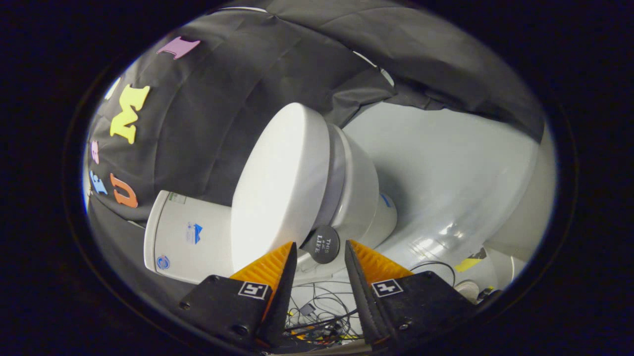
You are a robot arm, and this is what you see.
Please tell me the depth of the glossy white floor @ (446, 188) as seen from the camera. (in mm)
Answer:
405 mm
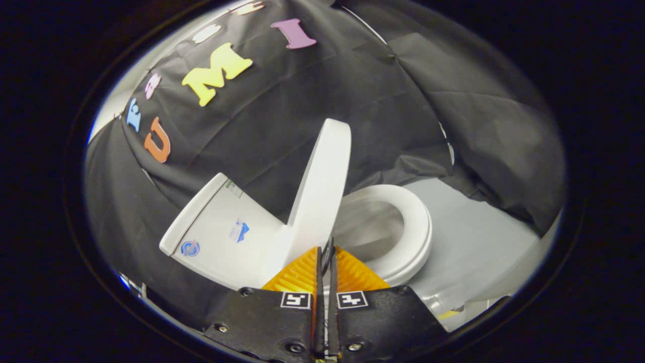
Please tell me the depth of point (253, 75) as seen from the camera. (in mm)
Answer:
594 mm
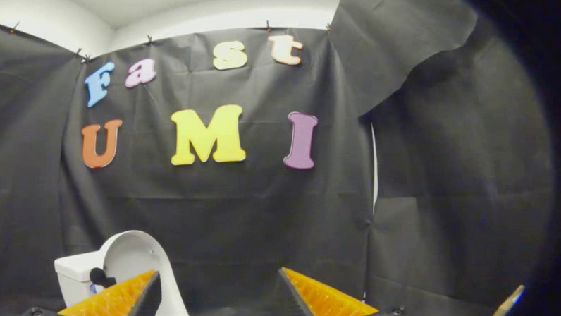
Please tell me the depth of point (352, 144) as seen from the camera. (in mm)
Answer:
1100 mm
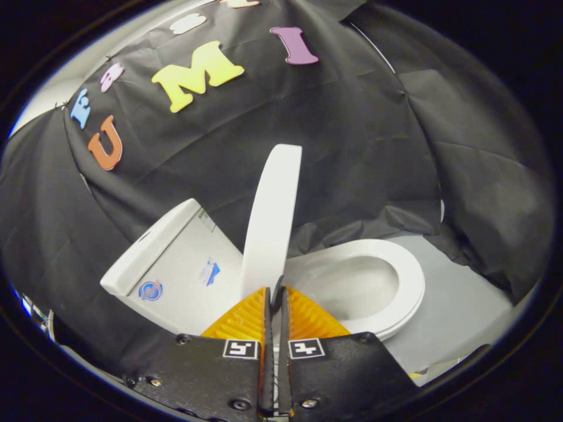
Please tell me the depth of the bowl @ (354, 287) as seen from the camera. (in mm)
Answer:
424 mm
